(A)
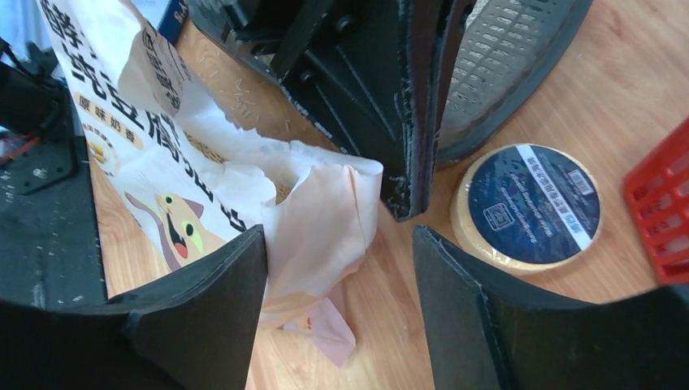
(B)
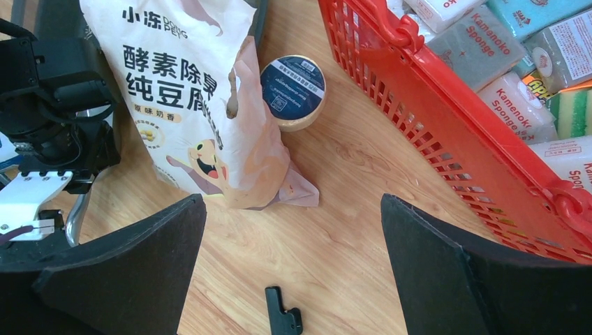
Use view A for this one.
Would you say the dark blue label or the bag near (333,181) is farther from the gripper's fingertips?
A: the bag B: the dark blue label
B

